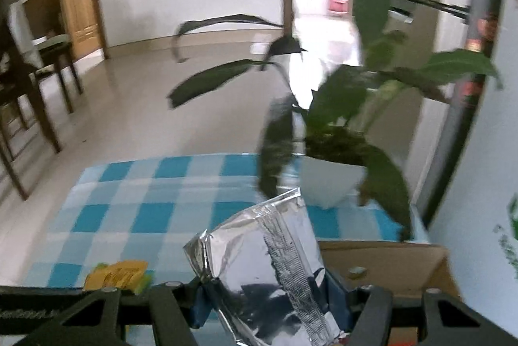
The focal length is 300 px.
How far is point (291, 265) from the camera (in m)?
0.124
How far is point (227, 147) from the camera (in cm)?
106.3
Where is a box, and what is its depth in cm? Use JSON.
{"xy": [406, 268], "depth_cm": 27.6}
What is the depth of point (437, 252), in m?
0.265
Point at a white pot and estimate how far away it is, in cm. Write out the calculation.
Position in the image: (326, 182)
Edge pixels: (300, 179), (354, 189)
Apparent size = √((354 - 300)² + (189 - 179)²) = 55 px
True size ≈ 7.3 cm
Depth = focal length × true size / apparent size = 300 × 7.3 / 55 = 39.8 cm
